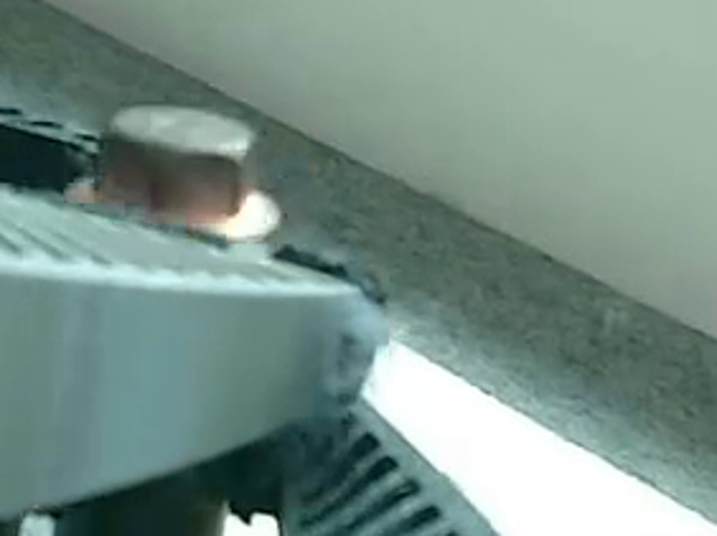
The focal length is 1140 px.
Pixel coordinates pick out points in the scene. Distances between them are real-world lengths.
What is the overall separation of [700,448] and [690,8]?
6.46 inches

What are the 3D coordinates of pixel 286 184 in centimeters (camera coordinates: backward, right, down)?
(-49.6, -3.1, -3.6)

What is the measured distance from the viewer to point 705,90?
461mm

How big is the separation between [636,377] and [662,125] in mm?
102

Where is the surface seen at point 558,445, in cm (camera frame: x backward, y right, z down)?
(-39.6, 6.4, 5.7)

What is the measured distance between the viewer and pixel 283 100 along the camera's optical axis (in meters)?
0.550

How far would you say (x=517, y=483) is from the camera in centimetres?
37.1

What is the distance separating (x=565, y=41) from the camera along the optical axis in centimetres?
47.8

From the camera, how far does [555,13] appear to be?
0.477 m

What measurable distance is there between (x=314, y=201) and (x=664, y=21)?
15.7cm

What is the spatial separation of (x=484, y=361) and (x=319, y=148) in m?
0.156

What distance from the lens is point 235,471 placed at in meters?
0.110

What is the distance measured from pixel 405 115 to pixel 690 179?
0.405 ft

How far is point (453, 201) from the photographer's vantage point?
0.527 metres

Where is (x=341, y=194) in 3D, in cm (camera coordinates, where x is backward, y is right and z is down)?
(-50.5, -0.7, -3.2)

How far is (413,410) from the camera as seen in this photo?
387mm

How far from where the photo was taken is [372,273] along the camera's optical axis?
1.486 feet
